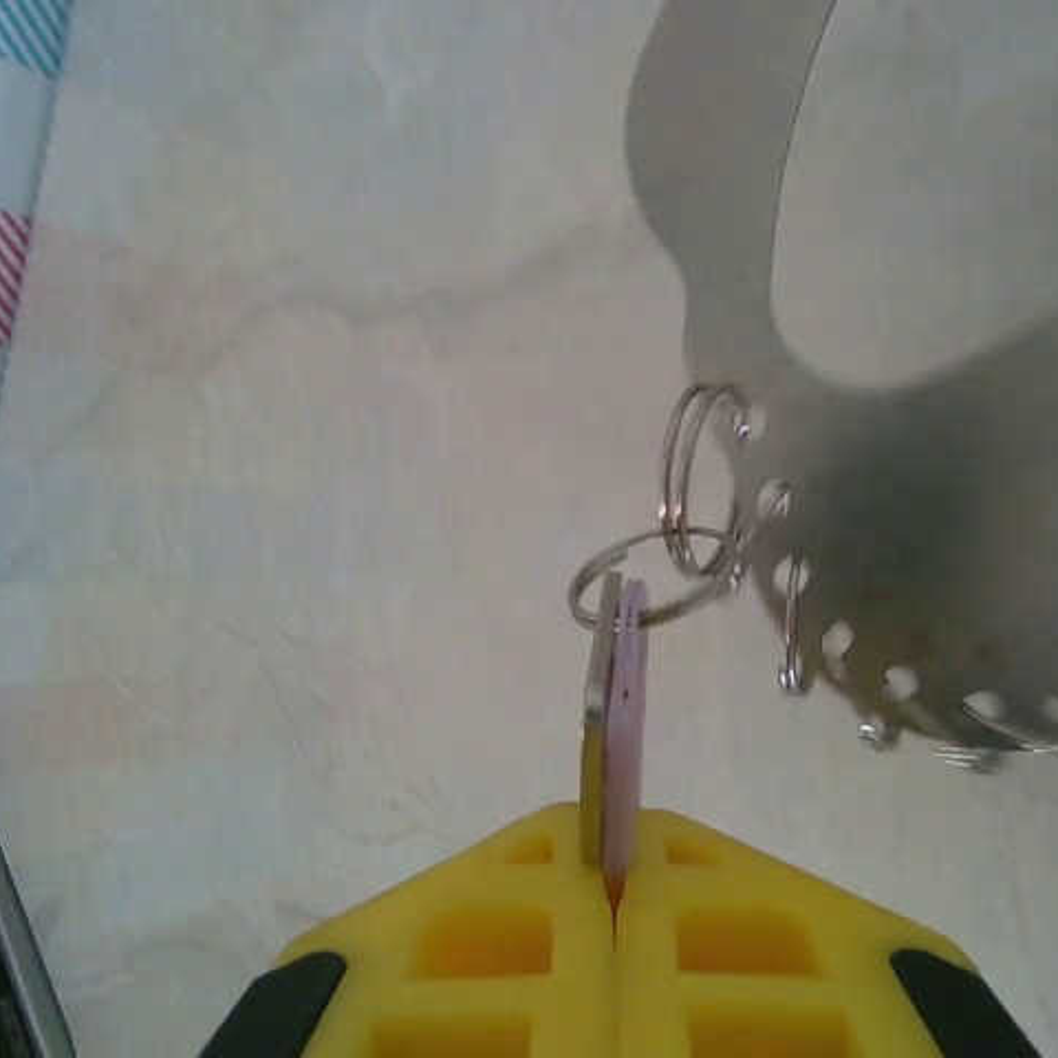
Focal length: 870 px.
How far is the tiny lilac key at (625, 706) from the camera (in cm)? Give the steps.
Real span ≈ 2.9 cm
Edge pixels: (614, 902), (633, 581)
Apparent span = √((633 − 614)² + (902 − 581)²) = 322 px
Depth = focal length × real span ÷ apparent span = 870 × 2.9 ÷ 322 = 7.8 cm
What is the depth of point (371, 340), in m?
0.257
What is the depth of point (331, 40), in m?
0.286
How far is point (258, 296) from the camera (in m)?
0.308
